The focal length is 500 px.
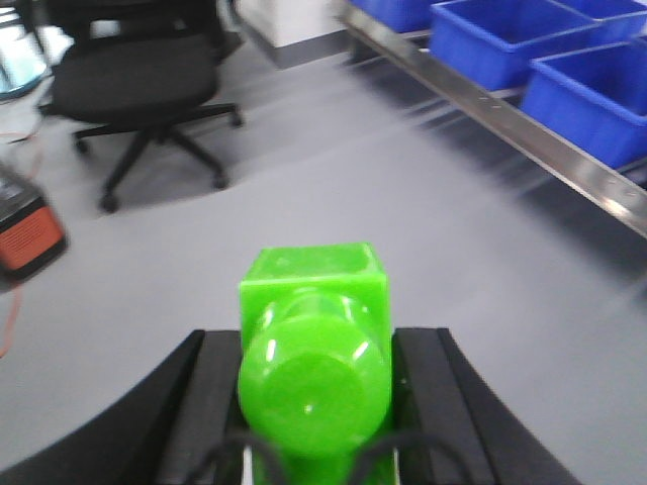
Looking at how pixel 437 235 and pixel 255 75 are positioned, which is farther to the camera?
pixel 255 75

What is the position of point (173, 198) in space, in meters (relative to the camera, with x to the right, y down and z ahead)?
(-0.480, -0.077, 1.746)

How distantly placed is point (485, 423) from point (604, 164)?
4.699ft

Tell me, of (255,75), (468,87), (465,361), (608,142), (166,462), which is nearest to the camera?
(166,462)

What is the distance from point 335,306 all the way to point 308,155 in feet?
5.97

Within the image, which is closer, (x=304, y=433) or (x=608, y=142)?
(x=304, y=433)

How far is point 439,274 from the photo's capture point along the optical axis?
1.49 metres

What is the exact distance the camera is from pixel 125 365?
1.31m

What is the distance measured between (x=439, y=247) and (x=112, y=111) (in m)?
1.06

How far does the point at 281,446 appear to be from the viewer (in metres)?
0.09

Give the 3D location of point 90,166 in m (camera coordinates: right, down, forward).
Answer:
(-0.823, -0.203, 1.878)

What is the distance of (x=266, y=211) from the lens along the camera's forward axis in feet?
5.55

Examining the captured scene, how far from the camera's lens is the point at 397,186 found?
5.791ft

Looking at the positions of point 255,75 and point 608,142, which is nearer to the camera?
point 608,142

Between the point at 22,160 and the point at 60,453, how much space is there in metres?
2.14

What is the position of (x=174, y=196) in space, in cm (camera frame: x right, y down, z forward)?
(-47.8, -8.4, 175.4)

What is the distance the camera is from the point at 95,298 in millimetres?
1458

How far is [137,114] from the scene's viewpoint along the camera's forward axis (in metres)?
1.47

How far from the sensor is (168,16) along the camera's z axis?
174.5 cm

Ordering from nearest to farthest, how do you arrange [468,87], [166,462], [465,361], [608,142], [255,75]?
1. [166,462]
2. [465,361]
3. [608,142]
4. [468,87]
5. [255,75]

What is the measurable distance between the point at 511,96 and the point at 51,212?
1.40 m

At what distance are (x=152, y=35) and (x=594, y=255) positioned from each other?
160.1cm

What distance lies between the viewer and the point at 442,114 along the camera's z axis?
6.770ft
